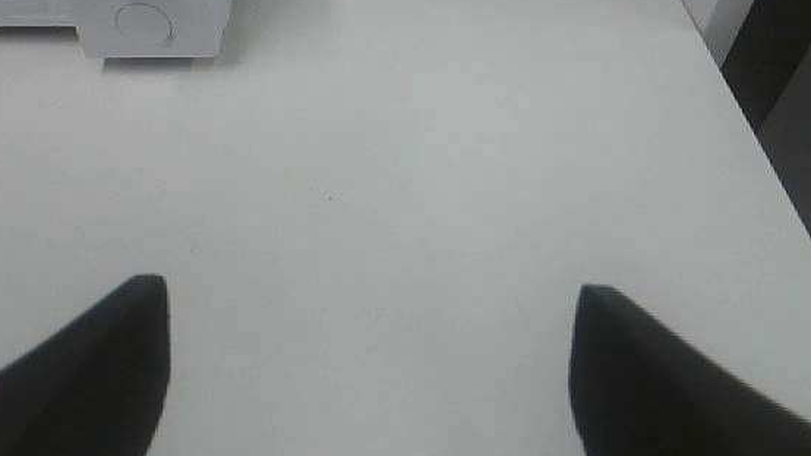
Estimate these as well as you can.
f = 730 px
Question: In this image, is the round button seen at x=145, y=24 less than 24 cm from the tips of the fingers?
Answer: No

